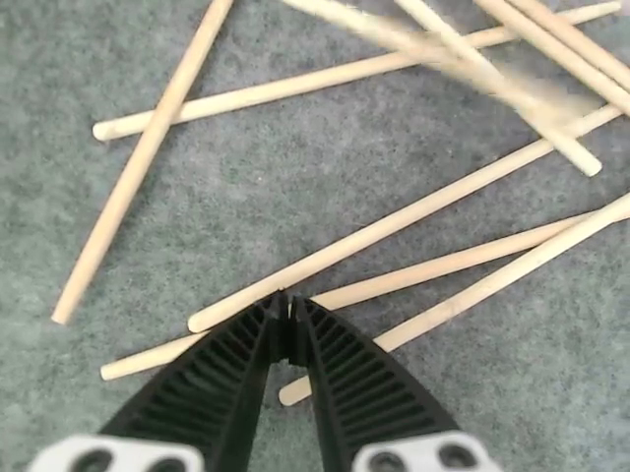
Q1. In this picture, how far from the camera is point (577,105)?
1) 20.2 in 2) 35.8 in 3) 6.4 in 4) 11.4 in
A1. 3

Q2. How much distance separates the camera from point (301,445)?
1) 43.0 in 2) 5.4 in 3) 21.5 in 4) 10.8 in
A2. 2

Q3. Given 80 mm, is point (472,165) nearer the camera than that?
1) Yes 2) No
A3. 2

